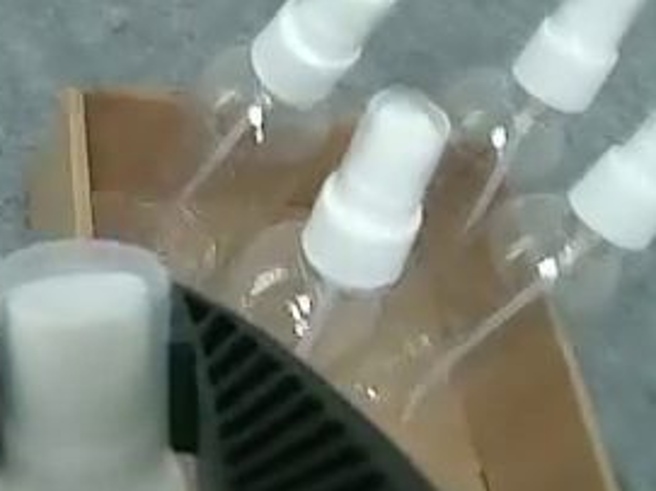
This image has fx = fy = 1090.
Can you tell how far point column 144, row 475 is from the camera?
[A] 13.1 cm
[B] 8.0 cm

A

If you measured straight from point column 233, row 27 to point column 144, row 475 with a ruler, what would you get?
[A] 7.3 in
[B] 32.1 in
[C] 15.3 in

C

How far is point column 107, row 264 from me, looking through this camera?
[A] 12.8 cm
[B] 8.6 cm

A

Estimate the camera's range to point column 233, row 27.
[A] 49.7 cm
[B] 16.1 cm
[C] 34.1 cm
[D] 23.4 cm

A

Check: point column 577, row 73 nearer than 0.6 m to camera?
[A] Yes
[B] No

A

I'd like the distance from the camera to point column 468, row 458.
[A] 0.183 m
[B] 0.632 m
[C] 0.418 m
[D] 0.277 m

C

